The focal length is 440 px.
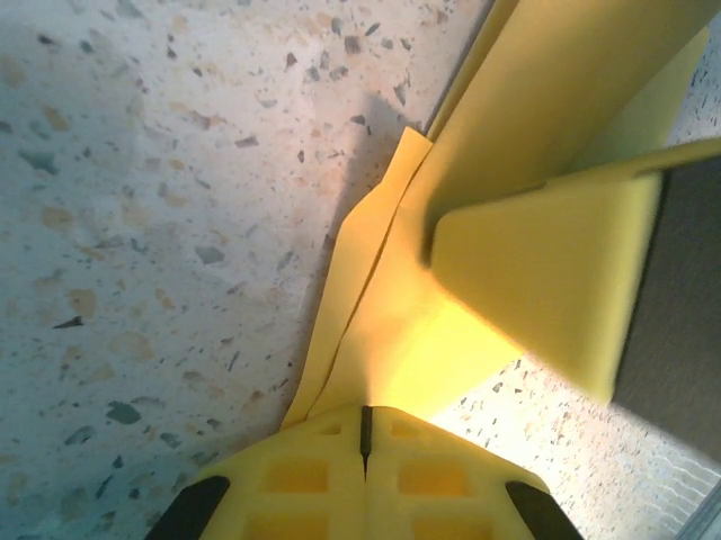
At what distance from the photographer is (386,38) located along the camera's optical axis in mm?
74

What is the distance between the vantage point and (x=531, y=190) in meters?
0.08

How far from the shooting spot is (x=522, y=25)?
0.09 meters

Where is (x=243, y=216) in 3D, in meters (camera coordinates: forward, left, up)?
(0.068, 0.018, 0.008)

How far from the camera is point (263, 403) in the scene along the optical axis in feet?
0.26

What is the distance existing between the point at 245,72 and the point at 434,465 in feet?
0.22

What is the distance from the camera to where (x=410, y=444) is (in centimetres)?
7.2

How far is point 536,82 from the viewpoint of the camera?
0.10 meters

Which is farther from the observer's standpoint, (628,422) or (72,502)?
(628,422)

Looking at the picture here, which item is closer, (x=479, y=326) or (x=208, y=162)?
(x=208, y=162)

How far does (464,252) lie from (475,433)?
68 millimetres

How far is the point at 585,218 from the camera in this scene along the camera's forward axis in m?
0.07

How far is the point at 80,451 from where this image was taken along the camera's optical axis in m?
0.06

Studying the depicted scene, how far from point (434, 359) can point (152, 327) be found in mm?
63

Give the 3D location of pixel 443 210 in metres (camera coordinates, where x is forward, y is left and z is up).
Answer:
(0.090, -0.017, 0.012)

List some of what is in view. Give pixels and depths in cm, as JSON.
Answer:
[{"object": "flat yellow slab", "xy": [484, 146], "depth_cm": 9.2}, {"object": "table", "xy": [169, 225], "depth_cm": 6.1}]

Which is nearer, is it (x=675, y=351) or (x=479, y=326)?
(x=675, y=351)

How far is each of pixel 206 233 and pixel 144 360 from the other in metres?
0.02
